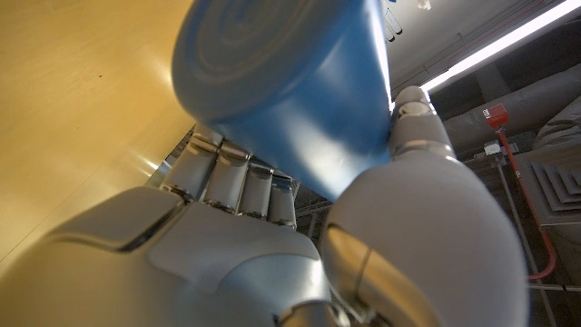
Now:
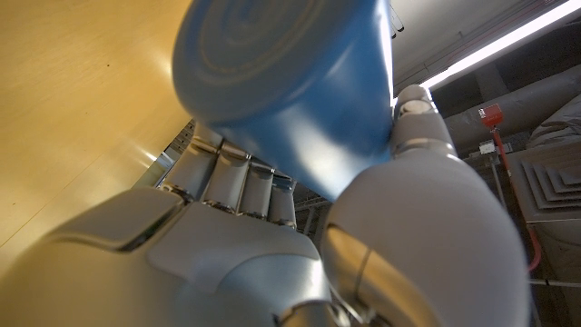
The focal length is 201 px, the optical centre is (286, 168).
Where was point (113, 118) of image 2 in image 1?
[109, 131]
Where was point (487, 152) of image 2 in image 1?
[492, 152]
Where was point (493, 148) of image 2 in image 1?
[498, 149]
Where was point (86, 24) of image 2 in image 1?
[72, 30]
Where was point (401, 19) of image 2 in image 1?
[400, 22]
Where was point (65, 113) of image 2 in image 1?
[53, 129]
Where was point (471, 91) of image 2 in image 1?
[473, 92]
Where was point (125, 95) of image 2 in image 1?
[121, 107]
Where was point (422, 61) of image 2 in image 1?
[421, 63]
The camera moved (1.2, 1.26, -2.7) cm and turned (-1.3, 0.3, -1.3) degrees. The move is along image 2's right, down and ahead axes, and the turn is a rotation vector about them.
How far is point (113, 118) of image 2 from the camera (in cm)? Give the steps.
Same point in image 1: (109, 131)
Lens distortion: small
Without the rotation = (109, 131) rotated by (1.3, -0.3, 1.3) degrees = (107, 122)
Shift in x = 107 − 113 = -6 px, too small to triangulate
Depth by eye ≈ 40.4 cm
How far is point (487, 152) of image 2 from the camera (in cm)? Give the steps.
Same point in image 1: (492, 152)
Lens distortion: small
Without the rotation = (492, 152) rotated by (1.3, -0.3, 1.3) degrees = (491, 152)
Shift in x = 491 − 487 = 4 px, too small to triangulate
Depth by eye ≈ 215.9 cm
